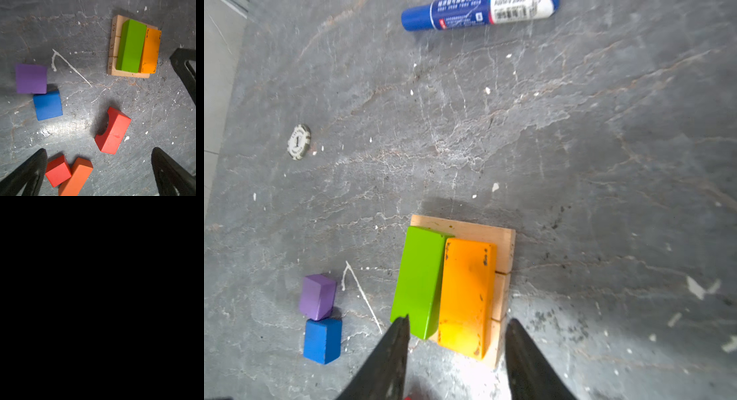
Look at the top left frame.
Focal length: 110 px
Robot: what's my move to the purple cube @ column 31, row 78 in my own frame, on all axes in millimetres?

74 millimeters to the left, 46 millimeters up, 55 millimeters forward

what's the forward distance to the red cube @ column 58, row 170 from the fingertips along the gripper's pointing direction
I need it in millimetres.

35 millimeters

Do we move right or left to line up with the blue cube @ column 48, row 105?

left

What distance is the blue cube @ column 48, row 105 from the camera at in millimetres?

135 millimeters

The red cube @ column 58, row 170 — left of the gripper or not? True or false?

true

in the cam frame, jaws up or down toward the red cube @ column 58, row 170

down

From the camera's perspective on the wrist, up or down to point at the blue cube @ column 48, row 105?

up

